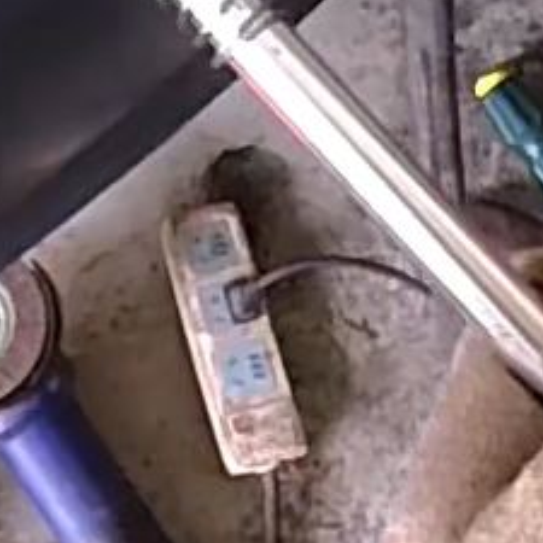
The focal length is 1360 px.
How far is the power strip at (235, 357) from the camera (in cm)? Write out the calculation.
Edges: (192, 208), (271, 474)
Real size ≈ 18.0 cm
Size in the image = sqrt((271 - 192)^2 + (474 - 208)^2) = 277 px
Depth = focal length * real size / size in the image = 1360 * 18.0 / 277 = 88.4 cm
